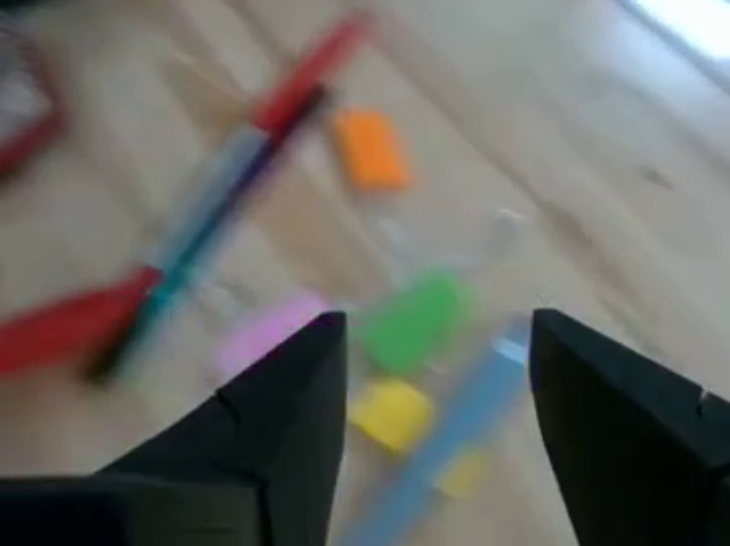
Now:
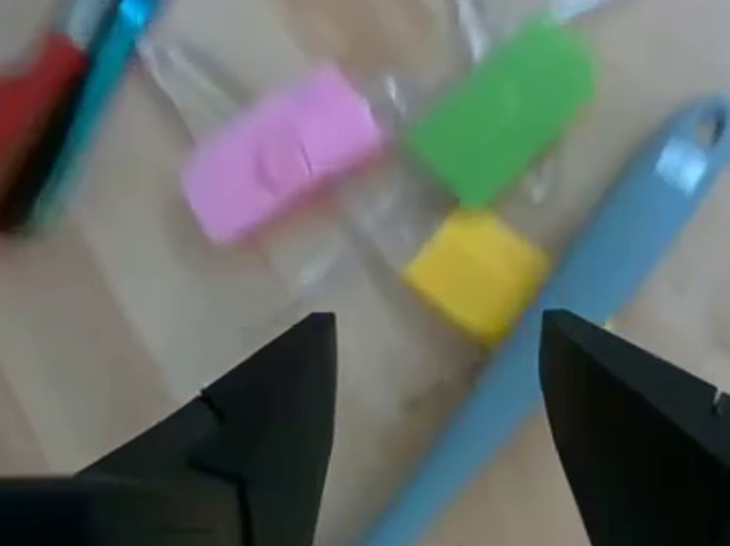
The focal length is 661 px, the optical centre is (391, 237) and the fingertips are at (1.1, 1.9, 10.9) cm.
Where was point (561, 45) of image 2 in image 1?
[449, 285]
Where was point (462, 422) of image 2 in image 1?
[384, 508]
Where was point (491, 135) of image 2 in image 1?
[405, 332]
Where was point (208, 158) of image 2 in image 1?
[230, 341]
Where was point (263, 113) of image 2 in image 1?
[269, 318]
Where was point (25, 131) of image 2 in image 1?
[112, 323]
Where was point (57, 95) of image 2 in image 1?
[136, 303]
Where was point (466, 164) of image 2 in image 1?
[390, 349]
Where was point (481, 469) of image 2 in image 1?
[396, 543]
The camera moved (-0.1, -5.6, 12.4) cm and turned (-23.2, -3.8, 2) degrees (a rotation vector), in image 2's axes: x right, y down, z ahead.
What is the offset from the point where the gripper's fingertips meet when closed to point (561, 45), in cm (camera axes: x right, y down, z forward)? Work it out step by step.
Match in image 1: (449, 285)
Lens distortion: small
With the camera's turn undone = (449, 285) rotated by (23.2, 3.8, -2) degrees = (495, 5)
Shift in x = 495 - 561 = -66 px
Pixels from centre = 495 - 391 = 104 px
Depth = (focal length · move right - pixels from centre · move ahead) / shift = (661 · (-0.1) - 104 · 12.4) / (-66) = (-66.1 - 1289.6) / (-66) = -1355.7 / (-66) = 20.5 cm
Right of the camera = (x - centre x) · depth / focal length = (561 - 391) · 20.5 / 661 = 5.3 cm
Down from the camera = (y - centre y) · depth / focal length = (45 - 237) · 20.5 / 661 = -6.0 cm
Offset = (right, down, depth) - fingertips = (5.3, -6.0, 20.5) - (1.1, 1.9, 10.9) = (4.2, -7.9, 9.6) cm
Would closing now pinch that exact spot? no
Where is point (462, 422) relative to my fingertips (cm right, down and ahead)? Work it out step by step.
Match in image 1: (384, 508)
Lens distortion: small
With the camera's turn undone = (384, 508) rotated by (23.2, 3.8, -2) degrees = (432, 226)
Shift in y = 226 - 422 = -196 px
Pixels from centre = 226 - 237 = -11 px
Depth = (focal length · move down - pixels from centre · move ahead) / shift = (661 · (-5.6) - (-11) · 12.4) / (-196) = (-3701.6 - (-136.4)) / (-196) = -3565.2 / (-196) = 18.2 cm
Right of the camera = (x - centre x) · depth / focal length = (462 - 391) · 18.2 / 661 = 2.0 cm
Down from the camera = (y - centre y) · depth / focal length = (422 - 237) · 18.2 / 661 = 5.1 cm
Offset = (right, down, depth) - fingertips = (2.0, 5.1, 18.2) - (1.1, 1.9, 10.9) = (0.9, 3.2, 7.3) cm
Would closing now pinch that exact spot? no
